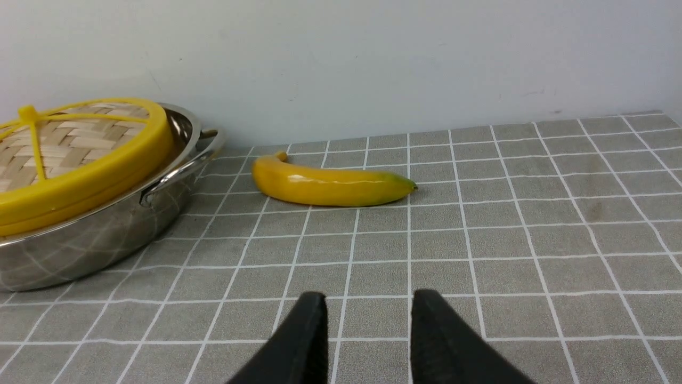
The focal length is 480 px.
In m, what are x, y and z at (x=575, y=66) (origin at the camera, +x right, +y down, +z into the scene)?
(0.256, -0.153, 0.554)

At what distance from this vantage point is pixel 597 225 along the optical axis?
407 millimetres

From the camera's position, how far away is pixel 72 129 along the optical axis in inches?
17.11

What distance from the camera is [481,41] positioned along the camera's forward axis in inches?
21.35

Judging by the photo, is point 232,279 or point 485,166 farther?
point 485,166

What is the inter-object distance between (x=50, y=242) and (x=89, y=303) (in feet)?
0.205

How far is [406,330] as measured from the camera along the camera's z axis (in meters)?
0.334

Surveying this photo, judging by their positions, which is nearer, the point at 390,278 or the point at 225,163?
the point at 390,278

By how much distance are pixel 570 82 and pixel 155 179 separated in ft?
1.520

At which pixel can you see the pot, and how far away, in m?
(95, 239), 0.397 m

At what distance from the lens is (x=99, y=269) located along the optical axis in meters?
0.432

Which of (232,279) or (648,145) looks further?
(648,145)

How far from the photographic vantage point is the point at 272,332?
1.144 ft

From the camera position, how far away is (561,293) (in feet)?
1.137

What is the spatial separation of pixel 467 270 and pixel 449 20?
29.4 centimetres

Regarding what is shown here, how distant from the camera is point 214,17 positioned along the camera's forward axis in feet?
1.782

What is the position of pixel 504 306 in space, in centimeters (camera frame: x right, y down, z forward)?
(10.8, 7.5, 34.2)

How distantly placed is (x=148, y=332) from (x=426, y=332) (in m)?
0.324
